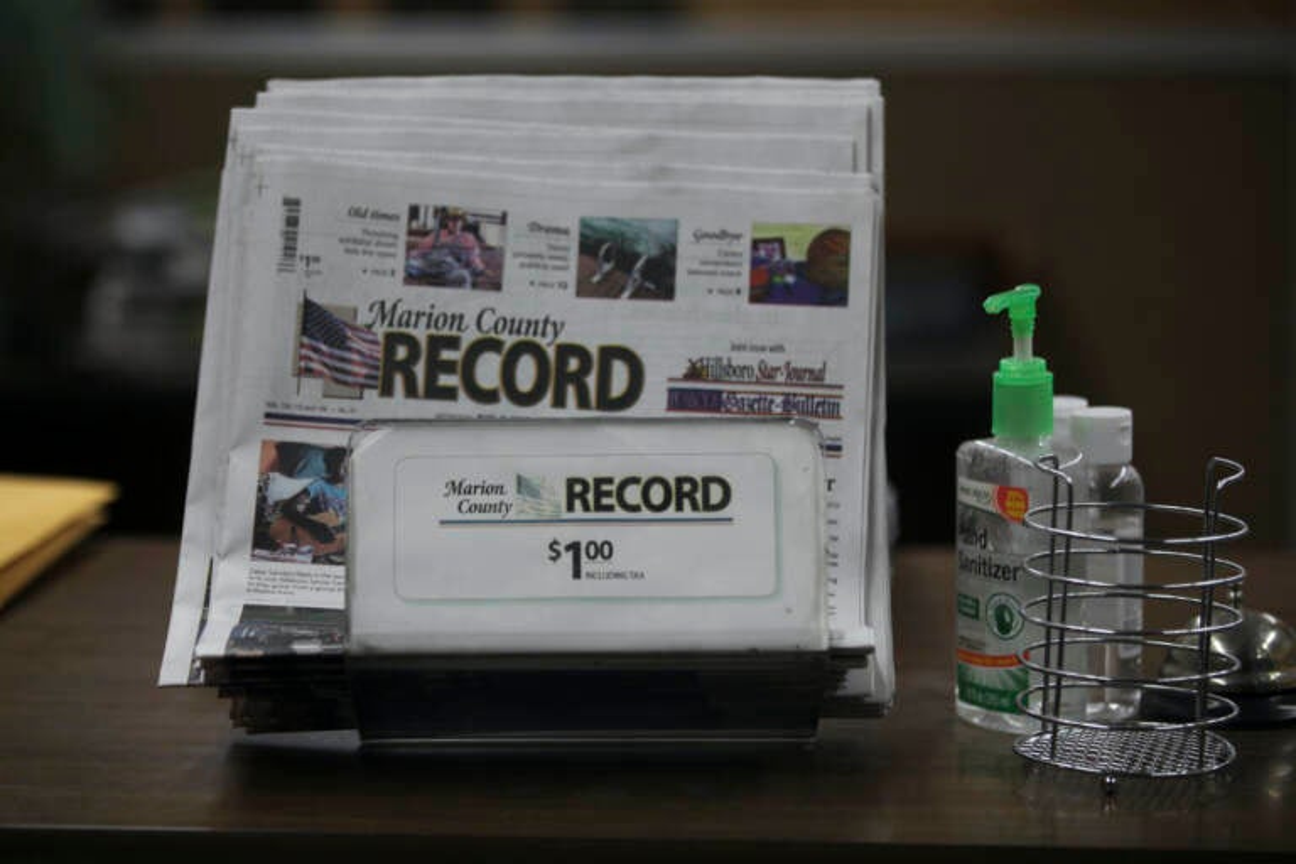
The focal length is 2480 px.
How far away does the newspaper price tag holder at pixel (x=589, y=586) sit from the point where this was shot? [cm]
about 95.4 cm
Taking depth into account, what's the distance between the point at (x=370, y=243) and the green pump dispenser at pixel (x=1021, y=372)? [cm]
about 28.2 cm
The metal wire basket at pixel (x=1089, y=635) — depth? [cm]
about 102.6 cm
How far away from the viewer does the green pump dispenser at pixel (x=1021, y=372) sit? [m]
about 1.016 m
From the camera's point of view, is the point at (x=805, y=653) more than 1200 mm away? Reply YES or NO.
NO
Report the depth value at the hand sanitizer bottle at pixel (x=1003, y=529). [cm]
about 102.3 cm
